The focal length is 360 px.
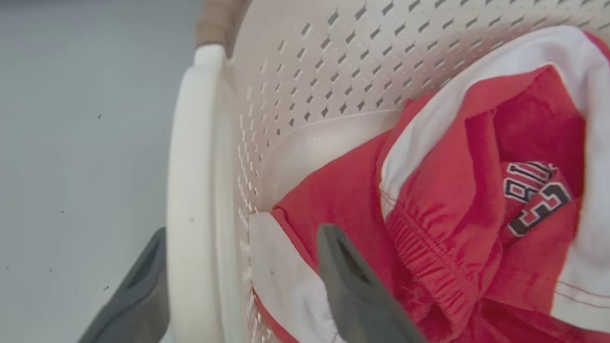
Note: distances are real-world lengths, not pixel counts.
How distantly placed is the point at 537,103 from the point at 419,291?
0.119 m

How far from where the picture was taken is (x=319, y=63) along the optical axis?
18.3 cm

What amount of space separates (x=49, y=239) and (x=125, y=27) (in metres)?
0.159

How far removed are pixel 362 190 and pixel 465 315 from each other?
0.256ft

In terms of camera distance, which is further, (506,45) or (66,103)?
(66,103)

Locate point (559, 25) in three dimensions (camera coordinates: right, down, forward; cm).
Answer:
(12.8, -7.4, 19.7)

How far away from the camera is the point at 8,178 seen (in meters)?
0.217

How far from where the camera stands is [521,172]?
20.4cm

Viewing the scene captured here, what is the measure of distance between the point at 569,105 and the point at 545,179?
41 millimetres

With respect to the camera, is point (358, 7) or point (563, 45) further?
point (563, 45)

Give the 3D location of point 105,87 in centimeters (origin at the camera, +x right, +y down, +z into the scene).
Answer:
(-14.1, -6.0, 23.9)

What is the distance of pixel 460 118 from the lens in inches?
6.88

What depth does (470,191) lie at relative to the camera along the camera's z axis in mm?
171

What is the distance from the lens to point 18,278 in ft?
0.676

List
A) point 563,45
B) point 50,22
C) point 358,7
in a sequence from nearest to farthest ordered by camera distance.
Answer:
point 358,7 → point 563,45 → point 50,22

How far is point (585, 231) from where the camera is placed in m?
0.180

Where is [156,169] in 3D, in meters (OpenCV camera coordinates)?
(-0.101, -0.002, 0.235)

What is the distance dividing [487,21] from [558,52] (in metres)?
0.042

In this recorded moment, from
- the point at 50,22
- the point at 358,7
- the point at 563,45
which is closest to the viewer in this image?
the point at 358,7

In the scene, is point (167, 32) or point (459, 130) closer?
point (459, 130)

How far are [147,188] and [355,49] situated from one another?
15.6 centimetres

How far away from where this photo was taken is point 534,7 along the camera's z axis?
0.187 metres

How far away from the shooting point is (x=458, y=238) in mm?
168
